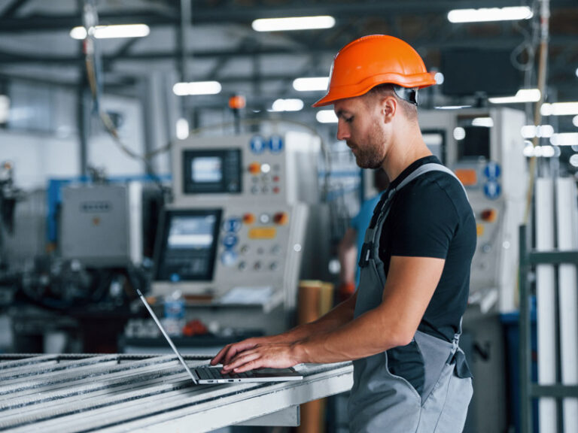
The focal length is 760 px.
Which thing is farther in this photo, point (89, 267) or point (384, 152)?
point (89, 267)

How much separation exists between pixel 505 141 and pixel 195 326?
80.7 inches

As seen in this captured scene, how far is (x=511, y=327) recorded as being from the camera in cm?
421

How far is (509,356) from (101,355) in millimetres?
2808

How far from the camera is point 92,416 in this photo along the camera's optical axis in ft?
4.42

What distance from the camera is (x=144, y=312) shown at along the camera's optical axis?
444 centimetres

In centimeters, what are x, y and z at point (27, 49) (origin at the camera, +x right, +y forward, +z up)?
(-447, 1294, 285)

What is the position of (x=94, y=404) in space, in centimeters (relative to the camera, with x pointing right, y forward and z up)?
(-37, 143, -36)

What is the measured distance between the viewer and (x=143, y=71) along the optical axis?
49.2ft

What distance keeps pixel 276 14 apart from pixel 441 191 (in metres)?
7.80

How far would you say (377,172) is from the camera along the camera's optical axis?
13.0ft

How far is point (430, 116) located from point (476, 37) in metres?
8.91

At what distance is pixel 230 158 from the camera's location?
15.1 feet

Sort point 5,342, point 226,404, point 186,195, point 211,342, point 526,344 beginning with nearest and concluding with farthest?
1. point 226,404
2. point 526,344
3. point 211,342
4. point 186,195
5. point 5,342

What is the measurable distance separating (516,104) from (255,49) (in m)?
5.71

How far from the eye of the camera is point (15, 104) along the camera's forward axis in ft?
45.8

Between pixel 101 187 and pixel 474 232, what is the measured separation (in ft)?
12.7

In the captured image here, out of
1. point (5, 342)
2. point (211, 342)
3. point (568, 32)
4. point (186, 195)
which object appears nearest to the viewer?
point (211, 342)

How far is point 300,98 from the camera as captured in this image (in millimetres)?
15016

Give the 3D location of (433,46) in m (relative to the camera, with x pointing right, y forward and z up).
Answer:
(2.17, 11.34, 2.55)

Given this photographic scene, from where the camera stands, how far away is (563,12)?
525 inches

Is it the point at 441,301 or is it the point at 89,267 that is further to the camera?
the point at 89,267

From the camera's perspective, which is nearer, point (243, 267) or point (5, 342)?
point (243, 267)
